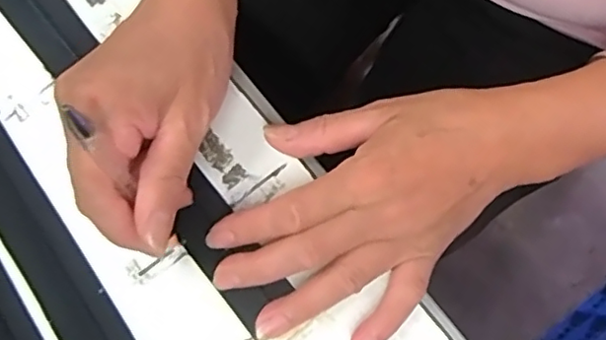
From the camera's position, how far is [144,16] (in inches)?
11.33

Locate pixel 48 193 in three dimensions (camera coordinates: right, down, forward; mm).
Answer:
(-131, 12, 326)

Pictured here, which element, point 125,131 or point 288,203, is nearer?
point 125,131

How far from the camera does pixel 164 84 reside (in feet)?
0.890

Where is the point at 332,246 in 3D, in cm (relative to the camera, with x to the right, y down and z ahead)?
(1.5, 3.8, 29.5)

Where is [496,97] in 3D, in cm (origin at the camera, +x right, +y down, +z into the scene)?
(10.1, -3.8, 30.0)

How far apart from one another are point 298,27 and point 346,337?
0.309 meters

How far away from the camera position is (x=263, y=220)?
0.300 metres

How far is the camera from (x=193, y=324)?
12.35 inches

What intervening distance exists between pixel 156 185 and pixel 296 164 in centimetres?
7.9

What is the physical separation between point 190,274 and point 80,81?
0.369 ft

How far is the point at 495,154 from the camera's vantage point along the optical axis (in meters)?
0.297

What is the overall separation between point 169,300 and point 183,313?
0.010 m

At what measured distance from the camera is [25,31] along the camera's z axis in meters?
0.341

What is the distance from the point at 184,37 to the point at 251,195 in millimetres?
90

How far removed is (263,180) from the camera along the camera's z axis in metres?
0.324

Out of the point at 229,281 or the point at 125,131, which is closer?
the point at 125,131

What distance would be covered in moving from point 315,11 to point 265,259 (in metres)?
0.297

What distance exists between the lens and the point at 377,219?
0.292 m

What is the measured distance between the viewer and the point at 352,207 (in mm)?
290
